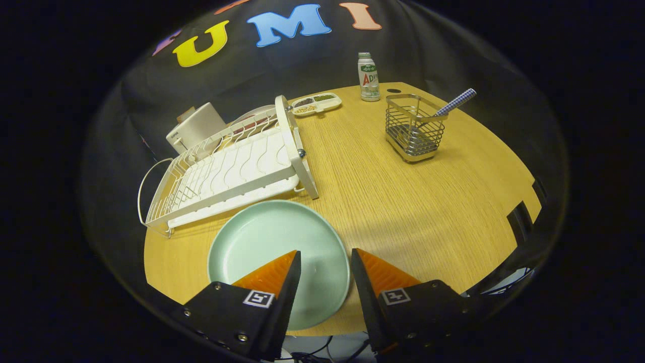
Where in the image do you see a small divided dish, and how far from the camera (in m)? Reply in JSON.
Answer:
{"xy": [316, 103], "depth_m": 0.445}

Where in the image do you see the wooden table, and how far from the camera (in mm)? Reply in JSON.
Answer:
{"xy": [403, 202], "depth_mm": 210}

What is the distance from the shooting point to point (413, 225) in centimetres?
18.5

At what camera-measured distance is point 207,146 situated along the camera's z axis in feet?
1.263

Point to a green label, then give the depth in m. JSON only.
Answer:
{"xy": [369, 78], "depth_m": 0.351}

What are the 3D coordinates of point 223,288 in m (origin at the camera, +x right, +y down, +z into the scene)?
(-0.059, 0.067, 0.063)

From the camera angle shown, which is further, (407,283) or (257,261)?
(257,261)

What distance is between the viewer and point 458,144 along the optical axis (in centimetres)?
24.5

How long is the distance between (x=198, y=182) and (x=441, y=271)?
54.3cm

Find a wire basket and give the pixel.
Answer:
(414, 128)

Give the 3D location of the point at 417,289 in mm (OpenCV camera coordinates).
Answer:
(52, 66, 65)

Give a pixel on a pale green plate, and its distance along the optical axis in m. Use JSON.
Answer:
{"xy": [272, 247], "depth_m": 0.206}

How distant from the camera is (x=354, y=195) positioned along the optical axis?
9.42 inches

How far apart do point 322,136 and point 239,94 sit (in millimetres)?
572

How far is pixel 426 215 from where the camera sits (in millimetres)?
187

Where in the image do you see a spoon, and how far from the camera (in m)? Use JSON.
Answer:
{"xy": [443, 111], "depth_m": 0.157}

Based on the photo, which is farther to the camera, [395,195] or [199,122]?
[199,122]

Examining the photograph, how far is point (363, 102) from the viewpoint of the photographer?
0.433 metres

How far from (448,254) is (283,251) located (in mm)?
212

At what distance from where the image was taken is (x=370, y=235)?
0.636 ft

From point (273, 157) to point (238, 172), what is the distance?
0.092 metres

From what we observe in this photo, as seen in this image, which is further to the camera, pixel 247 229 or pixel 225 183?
pixel 225 183

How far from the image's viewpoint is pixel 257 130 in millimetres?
410
